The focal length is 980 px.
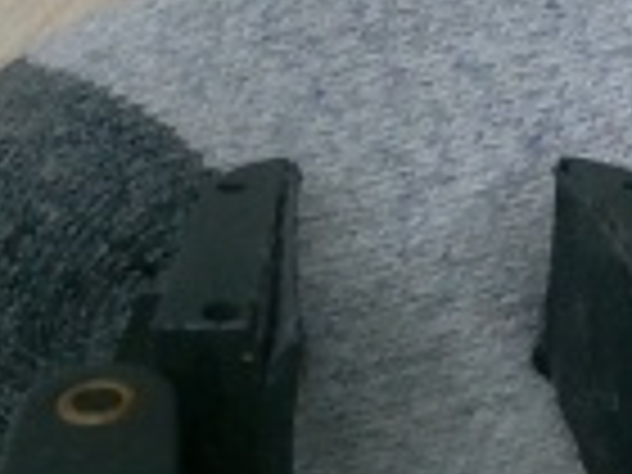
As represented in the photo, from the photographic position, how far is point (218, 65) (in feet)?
0.333

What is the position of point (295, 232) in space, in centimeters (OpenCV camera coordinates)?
(-0.2, -0.1, 9.3)

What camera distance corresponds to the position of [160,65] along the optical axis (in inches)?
4.00

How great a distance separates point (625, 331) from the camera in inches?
3.00

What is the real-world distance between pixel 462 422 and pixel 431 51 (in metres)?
0.038

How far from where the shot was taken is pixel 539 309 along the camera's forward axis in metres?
0.094

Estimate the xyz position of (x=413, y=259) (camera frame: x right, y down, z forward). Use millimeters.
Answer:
(10, 2, 96)

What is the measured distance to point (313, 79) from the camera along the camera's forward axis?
0.101m

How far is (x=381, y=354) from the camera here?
0.094 m

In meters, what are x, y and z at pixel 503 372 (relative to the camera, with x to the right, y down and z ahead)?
(0.018, 0.013, 0.092)

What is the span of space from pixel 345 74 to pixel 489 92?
0.59 inches

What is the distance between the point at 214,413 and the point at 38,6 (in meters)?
0.086

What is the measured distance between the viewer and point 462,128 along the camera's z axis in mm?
98

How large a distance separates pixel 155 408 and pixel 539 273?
43 millimetres

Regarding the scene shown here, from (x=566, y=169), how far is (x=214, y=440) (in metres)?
0.042

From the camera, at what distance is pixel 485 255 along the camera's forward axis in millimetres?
95

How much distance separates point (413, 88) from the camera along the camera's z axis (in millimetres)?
100
